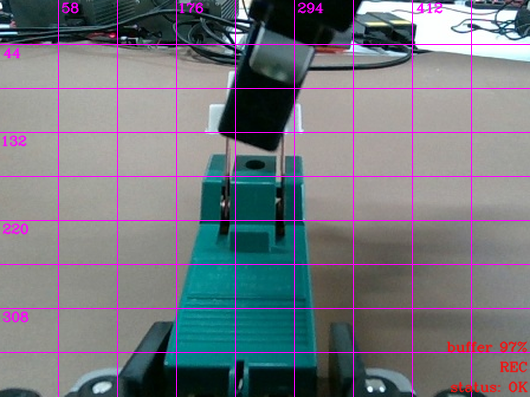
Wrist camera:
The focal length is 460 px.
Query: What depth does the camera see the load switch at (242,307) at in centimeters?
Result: 14.8 centimetres
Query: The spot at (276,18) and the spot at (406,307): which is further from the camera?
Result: The spot at (406,307)
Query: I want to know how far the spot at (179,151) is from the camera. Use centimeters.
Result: 32.7 centimetres
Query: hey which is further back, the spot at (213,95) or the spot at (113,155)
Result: The spot at (213,95)
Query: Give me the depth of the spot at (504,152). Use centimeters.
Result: 32.7 centimetres
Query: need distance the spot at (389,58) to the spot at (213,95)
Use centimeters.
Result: 26.4 centimetres
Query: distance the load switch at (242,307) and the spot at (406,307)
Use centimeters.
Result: 8.0 centimetres
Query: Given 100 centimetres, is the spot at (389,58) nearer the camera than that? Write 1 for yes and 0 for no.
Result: 1
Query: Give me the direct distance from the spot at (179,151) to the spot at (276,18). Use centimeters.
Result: 19.6 centimetres
